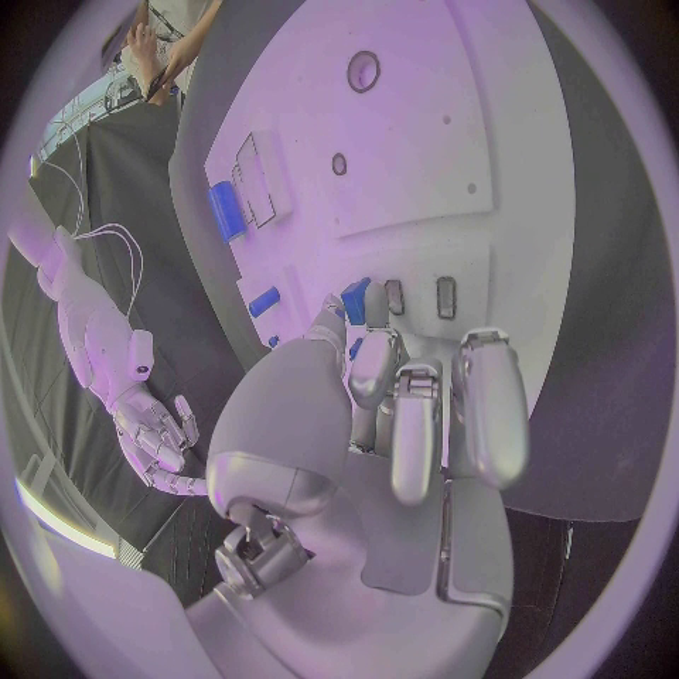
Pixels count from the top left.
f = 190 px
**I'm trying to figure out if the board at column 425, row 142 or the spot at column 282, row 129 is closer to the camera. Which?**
the board at column 425, row 142

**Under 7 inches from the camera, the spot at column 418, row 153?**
yes

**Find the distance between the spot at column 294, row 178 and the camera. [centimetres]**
~14.3 centimetres

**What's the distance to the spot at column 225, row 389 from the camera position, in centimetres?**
~114.8 centimetres

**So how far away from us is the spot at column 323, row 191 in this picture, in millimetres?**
~132 millimetres

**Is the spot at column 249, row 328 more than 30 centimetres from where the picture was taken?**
yes

